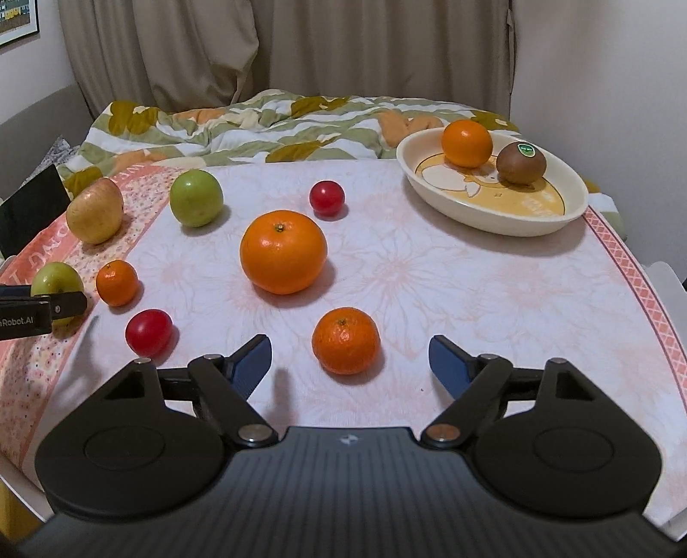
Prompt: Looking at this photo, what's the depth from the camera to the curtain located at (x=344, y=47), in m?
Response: 1.187 m

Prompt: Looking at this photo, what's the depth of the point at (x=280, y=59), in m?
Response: 1.199 m

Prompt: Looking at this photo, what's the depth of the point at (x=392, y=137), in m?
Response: 0.836 m

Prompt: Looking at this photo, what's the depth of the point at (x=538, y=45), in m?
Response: 0.822 m

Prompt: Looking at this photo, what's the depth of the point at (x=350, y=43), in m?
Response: 1.169 m

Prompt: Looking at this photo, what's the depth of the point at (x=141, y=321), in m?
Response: 0.170 m

